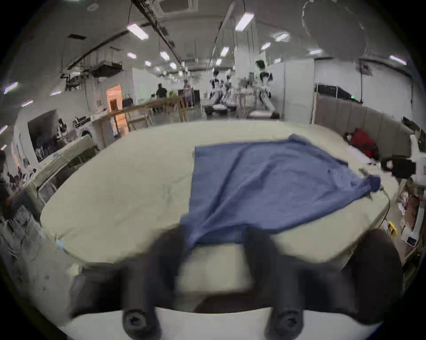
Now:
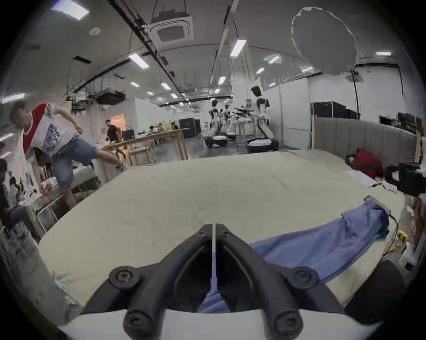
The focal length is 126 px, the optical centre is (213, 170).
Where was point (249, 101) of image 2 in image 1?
[252, 74]
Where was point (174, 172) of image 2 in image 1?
[177, 131]
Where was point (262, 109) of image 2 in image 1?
[265, 82]
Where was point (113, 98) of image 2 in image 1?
[109, 70]
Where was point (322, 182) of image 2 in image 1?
[319, 148]
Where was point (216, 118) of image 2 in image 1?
[217, 88]
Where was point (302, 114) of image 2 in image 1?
[305, 91]
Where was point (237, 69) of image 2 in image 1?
[242, 42]
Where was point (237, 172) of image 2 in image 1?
[239, 131]
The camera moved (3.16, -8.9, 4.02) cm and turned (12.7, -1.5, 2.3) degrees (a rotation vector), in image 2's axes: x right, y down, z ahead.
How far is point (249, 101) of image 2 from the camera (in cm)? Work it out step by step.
In image 1: (252, 74)
Lens distortion: too large to triangulate
Depth by eye ≈ 518.6 cm
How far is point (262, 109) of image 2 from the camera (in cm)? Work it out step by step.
In image 1: (265, 82)
Lens distortion: too large to triangulate
Depth by eye ≈ 219.0 cm
